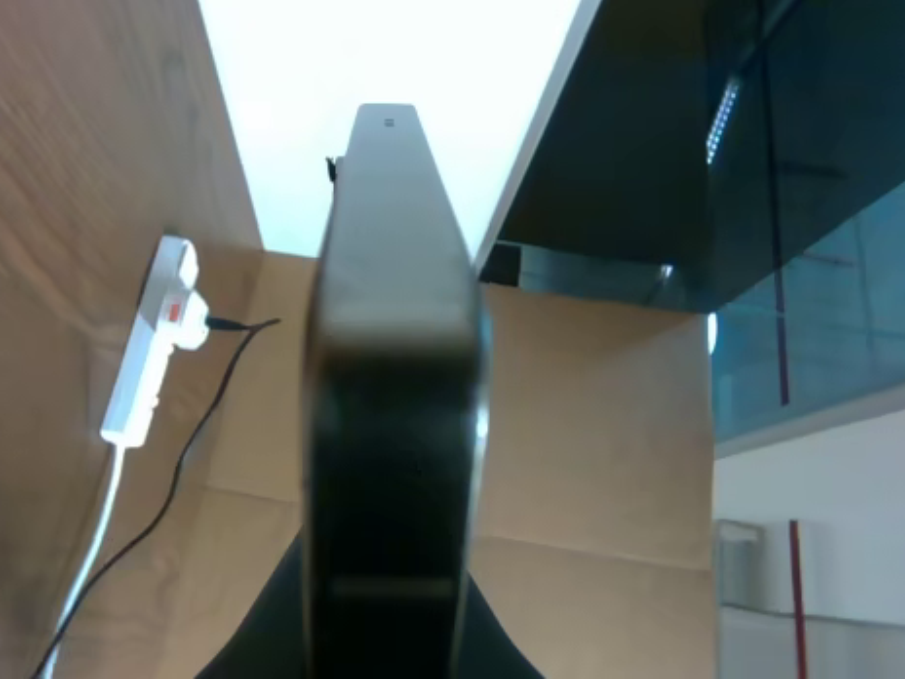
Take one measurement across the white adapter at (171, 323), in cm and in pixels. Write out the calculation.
True size ≈ 19.9 cm
Edges: (134, 446), (194, 251)
Size in the image = √((194 − 134)² + (446 − 251)²) = 204 px
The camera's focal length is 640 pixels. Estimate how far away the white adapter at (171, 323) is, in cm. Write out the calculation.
Depth = focal length × true size / size in the image = 640 × 19.9 / 204 = 62.4 cm
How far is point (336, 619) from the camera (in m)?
0.054
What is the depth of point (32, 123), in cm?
38.4
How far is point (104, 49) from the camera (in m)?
0.452
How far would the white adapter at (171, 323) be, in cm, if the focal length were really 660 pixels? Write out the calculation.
Depth = focal length × true size / size in the image = 660 × 19.9 / 204 = 64.4 cm
